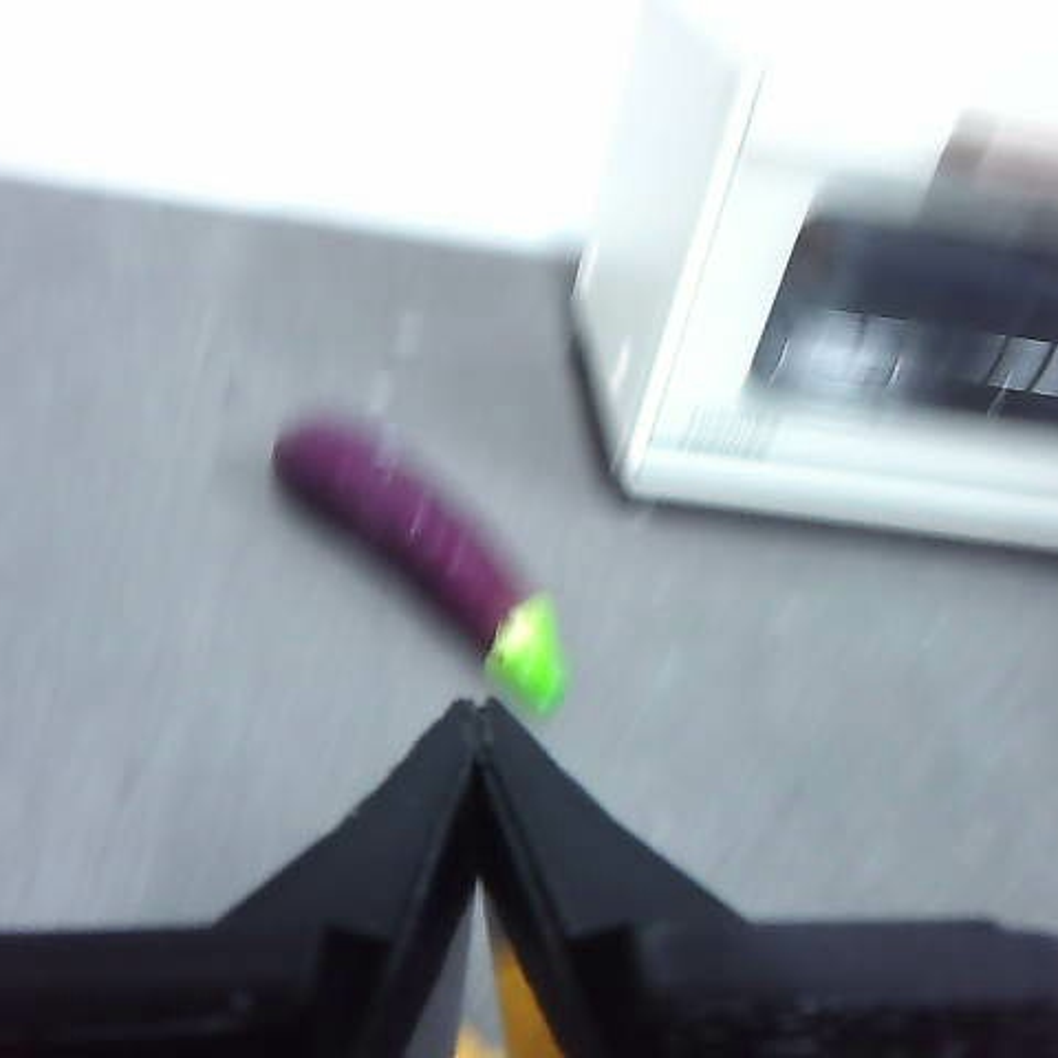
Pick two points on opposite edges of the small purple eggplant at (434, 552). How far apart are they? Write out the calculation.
True size ≈ 3.5 cm
Opposite edges: (408, 582), (468, 515)
Apparent size = √((468 − 408)² + (582 − 515)²) = 90 px
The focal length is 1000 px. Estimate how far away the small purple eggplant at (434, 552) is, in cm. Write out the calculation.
Depth = focal length × true size ÷ apparent size = 1000 × 3.5 ÷ 90 = 38.9 cm
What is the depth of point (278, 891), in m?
0.084
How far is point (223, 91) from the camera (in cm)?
67.0
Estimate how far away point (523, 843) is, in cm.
9.2
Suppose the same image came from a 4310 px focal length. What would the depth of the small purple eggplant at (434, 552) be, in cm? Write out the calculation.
Depth = focal length × true size ÷ apparent size = 4310 × 3.5 ÷ 90 = 167.6 cm
